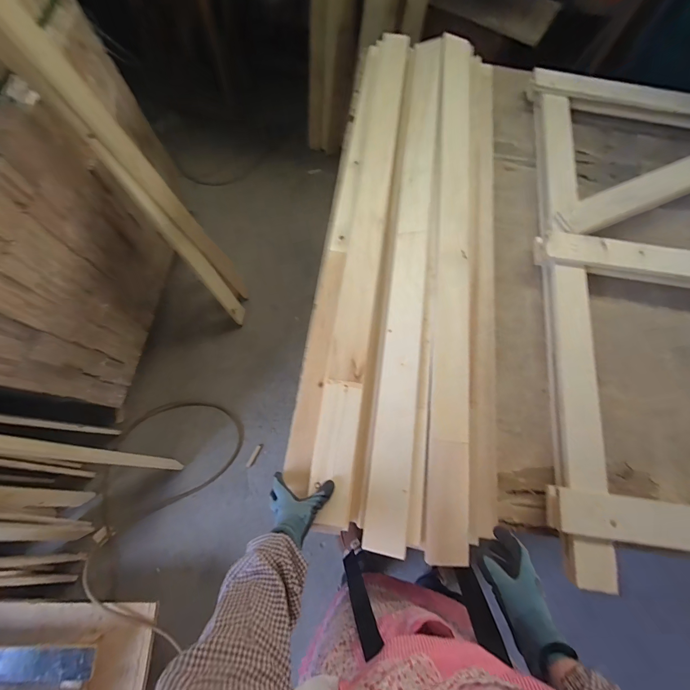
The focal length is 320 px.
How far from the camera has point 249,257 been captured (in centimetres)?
139.1

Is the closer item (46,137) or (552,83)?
(46,137)

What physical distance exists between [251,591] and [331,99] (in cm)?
174.9

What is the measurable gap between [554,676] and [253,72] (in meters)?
2.239

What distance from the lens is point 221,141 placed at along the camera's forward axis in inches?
58.94

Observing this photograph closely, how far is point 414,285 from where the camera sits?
671 millimetres

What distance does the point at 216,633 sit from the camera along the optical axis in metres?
0.322

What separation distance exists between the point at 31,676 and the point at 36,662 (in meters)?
0.029

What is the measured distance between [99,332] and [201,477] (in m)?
0.597

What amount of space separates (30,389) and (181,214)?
0.609 meters

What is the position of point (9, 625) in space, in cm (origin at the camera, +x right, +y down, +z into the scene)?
(-90.1, 75.3, 86.6)

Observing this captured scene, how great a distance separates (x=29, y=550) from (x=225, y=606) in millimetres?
1090

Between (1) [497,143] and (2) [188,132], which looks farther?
(2) [188,132]

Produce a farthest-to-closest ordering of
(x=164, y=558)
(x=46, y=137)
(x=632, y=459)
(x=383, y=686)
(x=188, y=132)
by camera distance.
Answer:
(x=188, y=132), (x=164, y=558), (x=46, y=137), (x=632, y=459), (x=383, y=686)

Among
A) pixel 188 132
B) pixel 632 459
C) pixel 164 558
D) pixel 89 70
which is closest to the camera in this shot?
pixel 632 459

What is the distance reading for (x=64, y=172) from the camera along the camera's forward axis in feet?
2.682

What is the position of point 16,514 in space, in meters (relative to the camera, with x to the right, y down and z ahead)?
(-0.959, 0.494, 0.943)

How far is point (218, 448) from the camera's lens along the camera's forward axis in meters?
1.204

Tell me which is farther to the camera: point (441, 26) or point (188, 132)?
point (188, 132)

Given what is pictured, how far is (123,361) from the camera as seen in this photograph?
1126mm

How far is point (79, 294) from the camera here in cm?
91.5

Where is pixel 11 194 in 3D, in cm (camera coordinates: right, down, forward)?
(-71.5, -32.3, 69.3)

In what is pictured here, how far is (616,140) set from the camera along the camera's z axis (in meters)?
0.999
